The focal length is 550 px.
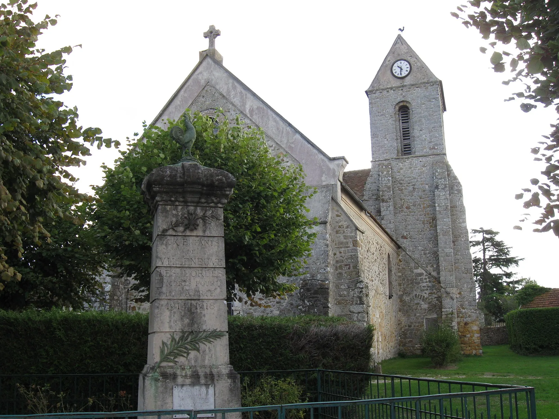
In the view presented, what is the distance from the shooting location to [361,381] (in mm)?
9107

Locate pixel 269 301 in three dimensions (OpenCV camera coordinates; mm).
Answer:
(-282, 2522, 15060)

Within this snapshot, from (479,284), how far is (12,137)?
3979 cm

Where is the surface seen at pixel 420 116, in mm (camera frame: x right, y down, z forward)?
(6690, -4427, 26143)

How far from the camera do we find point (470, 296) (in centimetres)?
2325

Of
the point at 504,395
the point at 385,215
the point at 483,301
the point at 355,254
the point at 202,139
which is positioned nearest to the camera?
the point at 504,395

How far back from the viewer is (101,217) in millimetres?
11881

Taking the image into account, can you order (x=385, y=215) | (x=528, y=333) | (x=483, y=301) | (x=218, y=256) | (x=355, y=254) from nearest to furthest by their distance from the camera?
(x=218, y=256), (x=355, y=254), (x=528, y=333), (x=385, y=215), (x=483, y=301)

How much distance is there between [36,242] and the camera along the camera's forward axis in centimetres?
703

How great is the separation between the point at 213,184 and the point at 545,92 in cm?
351

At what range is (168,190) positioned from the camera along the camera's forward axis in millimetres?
6225

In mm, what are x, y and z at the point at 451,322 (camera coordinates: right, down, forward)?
(6884, 4534, 22045)

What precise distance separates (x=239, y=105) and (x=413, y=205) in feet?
37.5

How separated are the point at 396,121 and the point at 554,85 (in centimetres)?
2248

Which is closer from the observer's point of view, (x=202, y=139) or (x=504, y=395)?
(x=504, y=395)

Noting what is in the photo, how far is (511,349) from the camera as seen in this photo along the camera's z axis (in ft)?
75.3

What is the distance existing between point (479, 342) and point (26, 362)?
18590 millimetres

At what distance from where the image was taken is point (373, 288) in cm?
1870

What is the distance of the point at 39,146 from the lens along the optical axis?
665 cm

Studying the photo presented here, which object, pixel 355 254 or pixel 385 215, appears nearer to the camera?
pixel 355 254

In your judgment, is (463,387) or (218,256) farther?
(463,387)

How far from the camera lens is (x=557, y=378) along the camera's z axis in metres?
12.7

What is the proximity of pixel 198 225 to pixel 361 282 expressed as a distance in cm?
969
